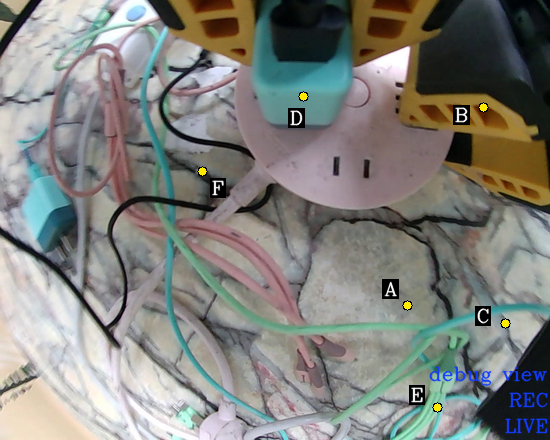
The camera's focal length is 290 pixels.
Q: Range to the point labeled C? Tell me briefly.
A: Roughly 14.2 cm from the viewpoint.
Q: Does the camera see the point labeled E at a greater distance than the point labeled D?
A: Yes.
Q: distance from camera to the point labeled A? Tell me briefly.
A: About 14.7 cm from the camera.
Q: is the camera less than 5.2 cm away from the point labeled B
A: No.
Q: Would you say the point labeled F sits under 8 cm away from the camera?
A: No.
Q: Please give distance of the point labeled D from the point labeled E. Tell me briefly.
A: ~19.4 cm
